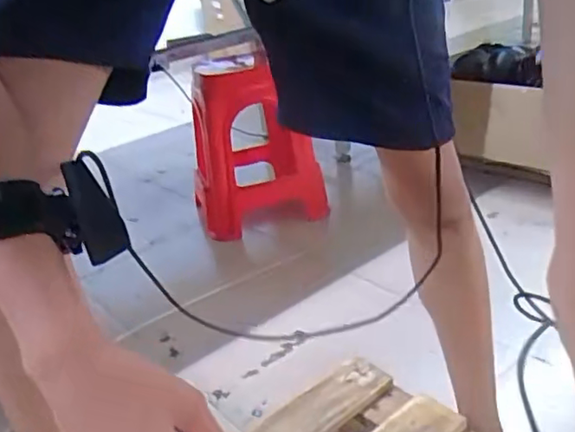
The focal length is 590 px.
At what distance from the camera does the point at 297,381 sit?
117.6 centimetres

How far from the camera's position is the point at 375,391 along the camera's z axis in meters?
0.889

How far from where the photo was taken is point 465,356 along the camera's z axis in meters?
0.808

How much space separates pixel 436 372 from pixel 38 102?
97.8 cm

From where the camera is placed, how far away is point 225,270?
5.659 ft

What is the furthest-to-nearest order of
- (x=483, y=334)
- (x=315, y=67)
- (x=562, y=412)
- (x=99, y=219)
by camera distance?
(x=562, y=412) > (x=483, y=334) > (x=315, y=67) > (x=99, y=219)

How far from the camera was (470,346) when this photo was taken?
0.804m

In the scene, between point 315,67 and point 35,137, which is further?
point 315,67

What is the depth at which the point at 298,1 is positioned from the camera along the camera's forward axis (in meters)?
0.593

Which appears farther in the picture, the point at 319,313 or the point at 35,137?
the point at 319,313

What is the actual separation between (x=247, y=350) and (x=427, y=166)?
0.660 m

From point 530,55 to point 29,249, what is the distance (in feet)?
5.457

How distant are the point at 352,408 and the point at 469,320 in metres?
0.215

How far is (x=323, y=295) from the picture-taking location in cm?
135.4

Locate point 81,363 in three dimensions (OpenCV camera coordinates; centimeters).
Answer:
(-11.9, 8.5, 34.0)

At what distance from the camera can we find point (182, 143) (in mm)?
2259

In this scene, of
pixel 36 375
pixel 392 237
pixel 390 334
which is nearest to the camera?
pixel 36 375

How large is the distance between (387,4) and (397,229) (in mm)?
1569

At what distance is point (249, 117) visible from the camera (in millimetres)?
2250

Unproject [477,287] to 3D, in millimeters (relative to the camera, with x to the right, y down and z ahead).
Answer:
(252, 95, 788)

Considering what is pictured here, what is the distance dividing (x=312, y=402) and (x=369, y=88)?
0.478 m

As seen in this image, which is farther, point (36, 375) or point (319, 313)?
point (319, 313)

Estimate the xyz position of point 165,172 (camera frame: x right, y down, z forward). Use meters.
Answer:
(-0.451, -0.162, 2.175)
